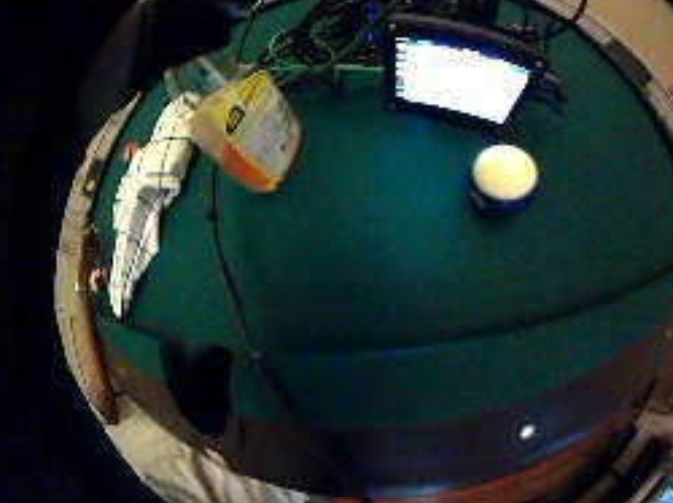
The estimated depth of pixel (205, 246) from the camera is 8.4 inches.
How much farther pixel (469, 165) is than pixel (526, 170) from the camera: 2.1 inches.
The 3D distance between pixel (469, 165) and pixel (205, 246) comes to 11.1 inches.
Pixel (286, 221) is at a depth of 7.3 inches.
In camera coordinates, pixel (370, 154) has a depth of 6.9 inches.
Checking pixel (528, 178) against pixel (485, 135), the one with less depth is pixel (528, 178).
